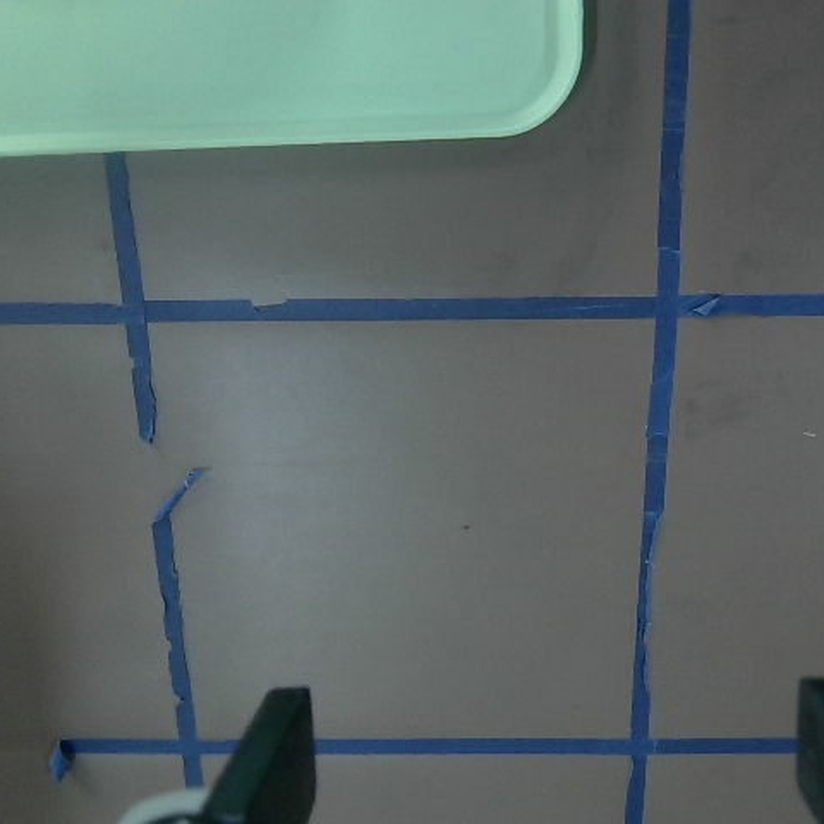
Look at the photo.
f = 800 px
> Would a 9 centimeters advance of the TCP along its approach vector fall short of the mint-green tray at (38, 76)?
Yep
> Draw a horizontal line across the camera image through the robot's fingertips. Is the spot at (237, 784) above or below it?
Below
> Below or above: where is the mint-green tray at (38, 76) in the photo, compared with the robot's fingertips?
Above
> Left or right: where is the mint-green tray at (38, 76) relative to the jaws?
left
